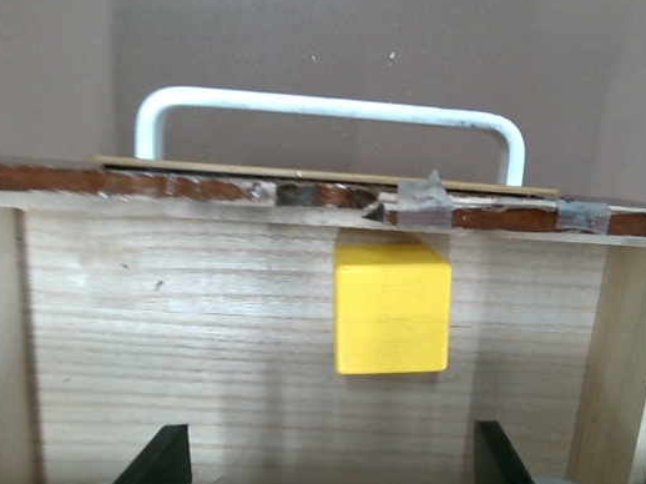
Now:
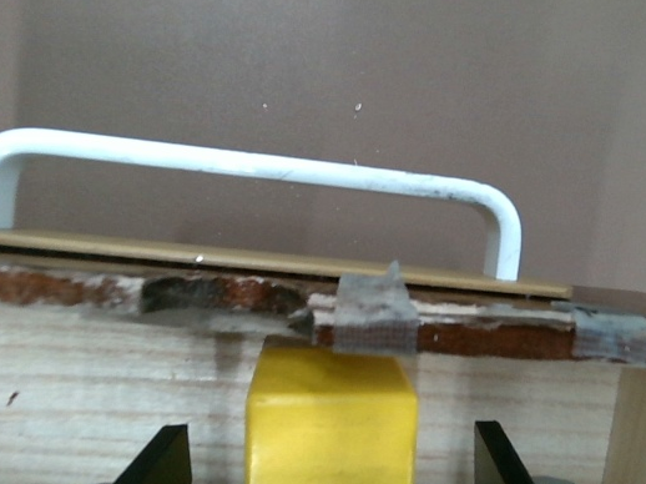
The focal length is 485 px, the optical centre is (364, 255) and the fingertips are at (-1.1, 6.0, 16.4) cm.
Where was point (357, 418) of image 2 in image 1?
[410, 280]
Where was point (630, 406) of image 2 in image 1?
[611, 284]
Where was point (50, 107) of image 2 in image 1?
[138, 67]
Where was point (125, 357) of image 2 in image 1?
[235, 254]
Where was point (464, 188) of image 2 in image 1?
[482, 119]
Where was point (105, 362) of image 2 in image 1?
[221, 258]
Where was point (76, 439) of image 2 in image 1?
[203, 314]
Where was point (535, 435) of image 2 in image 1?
[538, 310]
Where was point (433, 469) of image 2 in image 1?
[461, 335]
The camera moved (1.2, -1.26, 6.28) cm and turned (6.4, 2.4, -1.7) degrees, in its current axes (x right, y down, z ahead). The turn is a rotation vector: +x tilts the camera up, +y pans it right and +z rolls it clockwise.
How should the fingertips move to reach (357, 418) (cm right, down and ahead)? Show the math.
In image 1: (410, 280)
Lens distortion: small
Without the rotation = (410, 280) rotated by (-6.4, -2.4, 1.7) degrees = (388, 336)
Parallax in y = 336 - 418 = -82 px
Pixels from centre = 336 - 255 = 81 px
Depth = (focal length * move down - pixels from centre * move ahead) / parallax = (485 * (-1.26) - 81 * 6.28) / (-82) = (-611.1 - 508.68) / (-82) = -1119.78 / (-82) = 13.7 cm
Right of the camera = (x - centre x) * depth / focal length = (357 - 364) * 13.7 / 485 = -0.2 cm
Down from the camera = (y - centre y) * depth / focal length = (418 - 255) * 13.7 / 485 = 4.6 cm
From the fingertips = (right, down, depth) - fingertips = (-0.2, 4.6, 13.7) - (-1.1, 6.0, 16.4) = (0.9, -1.4, -2.7) cm
Is that point where the fingertips would close? maybe
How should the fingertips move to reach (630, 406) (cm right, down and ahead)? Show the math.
In image 1: (611, 284)
Lens distortion: small
Without the rotation = (611, 284) rotated by (-6.4, -2.4, 1.7) degrees = (587, 345)
Parallax in y = 345 - 406 = -61 px
Pixels from centre = 345 - 255 = 90 px
Depth = (focal length * move down - pixels from centre * move ahead) / parallax = (485 * (-1.26) - 90 * 6.28) / (-61) = (-611.1 - 565.2) / (-61) = -1176.3 / (-61) = 19.3 cm
Right of the camera = (x - centre x) * depth / focal length = (630 - 364) * 19.3 / 485 = 10.6 cm
Down from the camera = (y - centre y) * depth / focal length = (406 - 255) * 19.3 / 485 = 6.0 cm
From the fingertips = (right, down, depth) - fingertips = (10.6, 6.0, 19.3) - (-1.1, 6.0, 16.4) = (11.7, 0.0, 2.9) cm
Is that point where the fingertips would close? no
